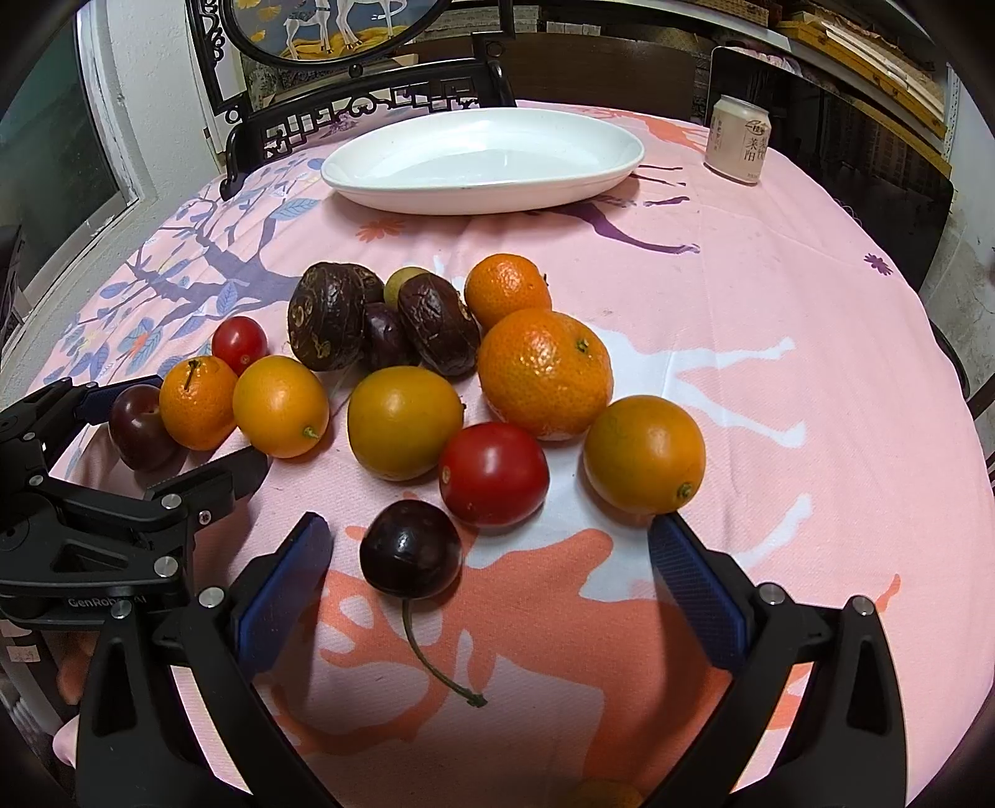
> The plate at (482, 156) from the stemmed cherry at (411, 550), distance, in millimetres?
325 millimetres
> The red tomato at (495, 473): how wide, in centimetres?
3.0 centimetres
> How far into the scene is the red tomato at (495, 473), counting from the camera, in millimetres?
98 millimetres
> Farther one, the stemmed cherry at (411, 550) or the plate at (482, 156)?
The plate
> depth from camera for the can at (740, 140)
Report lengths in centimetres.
24.7 centimetres
